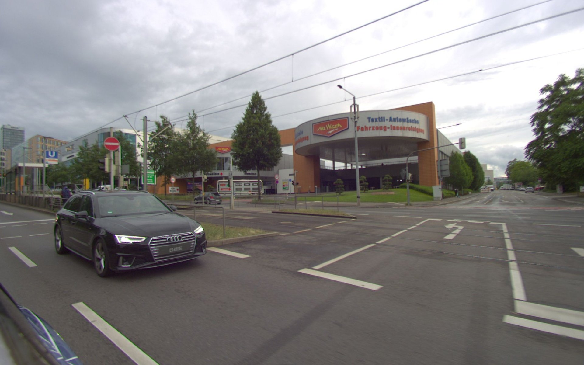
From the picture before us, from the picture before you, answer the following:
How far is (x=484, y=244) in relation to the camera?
8351mm

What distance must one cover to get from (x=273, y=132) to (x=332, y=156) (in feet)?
143

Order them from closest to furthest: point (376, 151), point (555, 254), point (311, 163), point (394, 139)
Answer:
point (555, 254)
point (394, 139)
point (376, 151)
point (311, 163)

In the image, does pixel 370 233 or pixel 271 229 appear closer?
pixel 370 233

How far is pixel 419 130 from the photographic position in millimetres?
59272

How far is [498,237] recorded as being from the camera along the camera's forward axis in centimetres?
951

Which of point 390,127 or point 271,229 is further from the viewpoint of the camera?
point 390,127

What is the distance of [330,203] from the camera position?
121 feet

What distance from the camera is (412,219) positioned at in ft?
50.0

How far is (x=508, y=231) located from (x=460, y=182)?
65554mm

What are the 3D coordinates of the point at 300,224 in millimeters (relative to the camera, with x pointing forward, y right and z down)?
(13477, 566, 1871)

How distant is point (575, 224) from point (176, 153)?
47405 millimetres

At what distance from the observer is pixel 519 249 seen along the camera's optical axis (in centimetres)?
758

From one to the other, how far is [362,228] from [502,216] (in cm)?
1028

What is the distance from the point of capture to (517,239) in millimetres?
9022

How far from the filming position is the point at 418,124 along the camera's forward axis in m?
59.4

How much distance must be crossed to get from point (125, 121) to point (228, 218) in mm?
13006

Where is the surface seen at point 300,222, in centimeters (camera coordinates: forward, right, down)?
(1482, 62, 193)

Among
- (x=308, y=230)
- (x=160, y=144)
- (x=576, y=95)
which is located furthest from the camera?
(x=160, y=144)

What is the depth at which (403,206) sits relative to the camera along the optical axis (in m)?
30.2

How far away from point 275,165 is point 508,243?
32.1 meters

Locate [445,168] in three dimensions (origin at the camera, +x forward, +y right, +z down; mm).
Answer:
(43656, 22748, -1754)

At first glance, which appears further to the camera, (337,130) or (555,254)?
(337,130)
